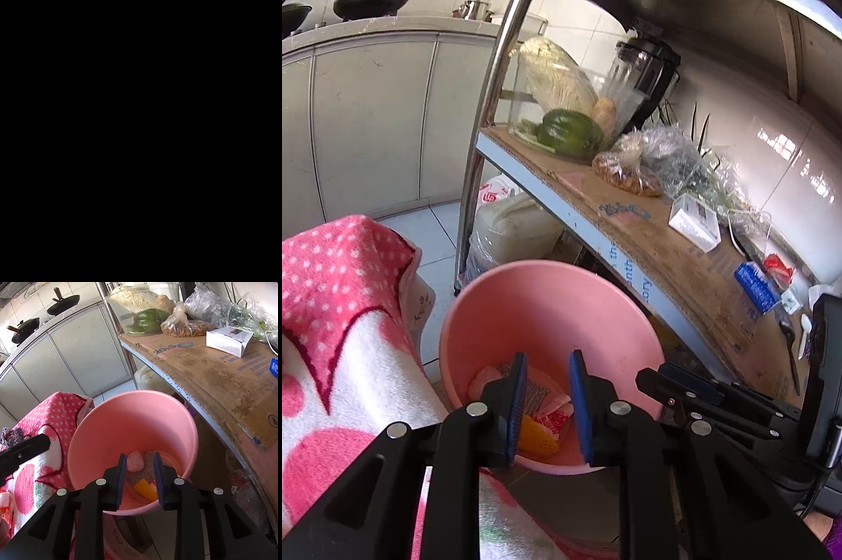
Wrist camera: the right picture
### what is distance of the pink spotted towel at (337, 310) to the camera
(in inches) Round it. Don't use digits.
six inches

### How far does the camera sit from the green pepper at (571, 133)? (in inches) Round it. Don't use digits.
fourteen inches

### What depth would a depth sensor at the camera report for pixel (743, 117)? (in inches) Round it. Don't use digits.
sixteen inches

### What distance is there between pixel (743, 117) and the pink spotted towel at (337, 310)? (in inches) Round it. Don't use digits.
twenty-nine inches

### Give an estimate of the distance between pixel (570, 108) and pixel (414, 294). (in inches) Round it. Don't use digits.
fifteen inches

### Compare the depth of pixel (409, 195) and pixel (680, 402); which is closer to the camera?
pixel (680, 402)

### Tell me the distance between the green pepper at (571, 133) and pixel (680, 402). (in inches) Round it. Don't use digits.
fifteen inches

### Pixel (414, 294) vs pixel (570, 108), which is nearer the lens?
pixel (414, 294)

